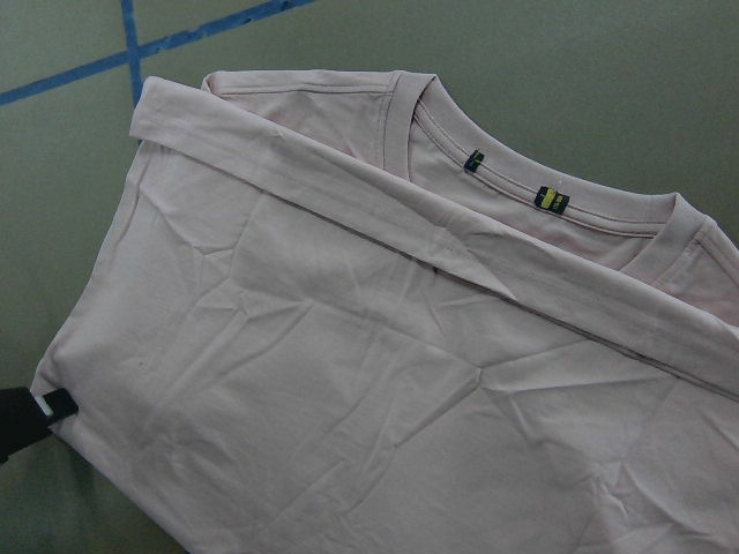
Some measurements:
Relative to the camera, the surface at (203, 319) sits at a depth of 374 mm.
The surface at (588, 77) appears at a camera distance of 305 mm.
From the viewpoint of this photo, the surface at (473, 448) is 320 mm away.
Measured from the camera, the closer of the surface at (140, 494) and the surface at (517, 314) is the surface at (517, 314).
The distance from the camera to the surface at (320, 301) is 350 mm.
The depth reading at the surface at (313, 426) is 349 mm.
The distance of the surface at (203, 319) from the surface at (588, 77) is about 289 mm.
